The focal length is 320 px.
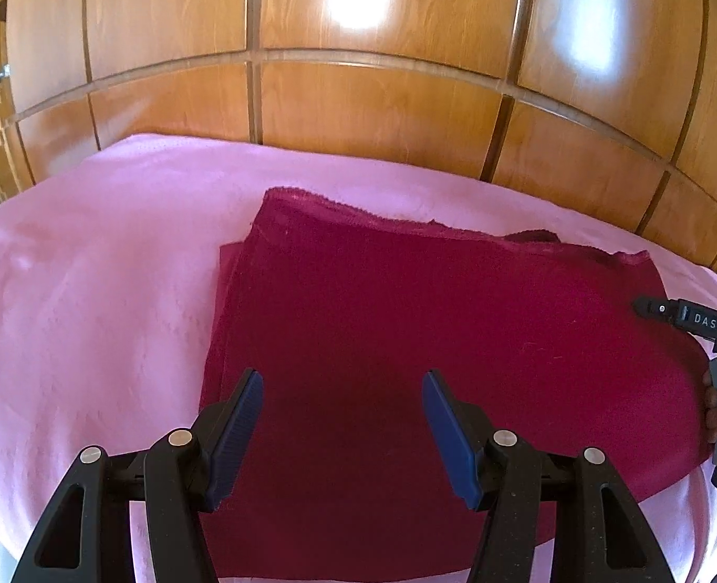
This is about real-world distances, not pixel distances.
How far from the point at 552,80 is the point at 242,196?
0.47 meters

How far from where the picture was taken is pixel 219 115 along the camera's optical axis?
17.86 inches

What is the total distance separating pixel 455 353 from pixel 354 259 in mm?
93

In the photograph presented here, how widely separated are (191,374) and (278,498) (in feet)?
0.30

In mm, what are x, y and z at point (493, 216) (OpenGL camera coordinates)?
(164, 90, -357)

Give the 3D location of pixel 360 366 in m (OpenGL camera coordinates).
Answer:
(0.001, -0.042, -0.176)

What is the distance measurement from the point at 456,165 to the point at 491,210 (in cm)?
14.7

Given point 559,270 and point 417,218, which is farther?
point 417,218

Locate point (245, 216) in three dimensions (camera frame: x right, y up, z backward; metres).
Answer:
(-0.110, 0.073, -0.294)

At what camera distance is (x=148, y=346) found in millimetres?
178

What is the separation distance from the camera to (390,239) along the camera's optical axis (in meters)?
0.24

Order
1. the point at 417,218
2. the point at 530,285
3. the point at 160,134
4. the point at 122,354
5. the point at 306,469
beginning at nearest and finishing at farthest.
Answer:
the point at 306,469
the point at 122,354
the point at 530,285
the point at 417,218
the point at 160,134

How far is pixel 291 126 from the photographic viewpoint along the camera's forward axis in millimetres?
464

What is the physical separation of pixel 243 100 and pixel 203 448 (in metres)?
0.53

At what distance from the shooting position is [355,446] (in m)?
0.15

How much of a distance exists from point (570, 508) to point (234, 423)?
9.6 cm

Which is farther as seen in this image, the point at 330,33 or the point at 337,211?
the point at 330,33

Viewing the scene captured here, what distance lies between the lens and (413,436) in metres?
0.15

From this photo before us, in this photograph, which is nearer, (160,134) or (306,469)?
(306,469)

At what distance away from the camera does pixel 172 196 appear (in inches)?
12.43

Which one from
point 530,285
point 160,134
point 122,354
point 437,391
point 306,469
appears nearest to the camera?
point 437,391

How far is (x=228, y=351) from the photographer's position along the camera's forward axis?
6.67 inches

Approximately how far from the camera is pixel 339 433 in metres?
0.15
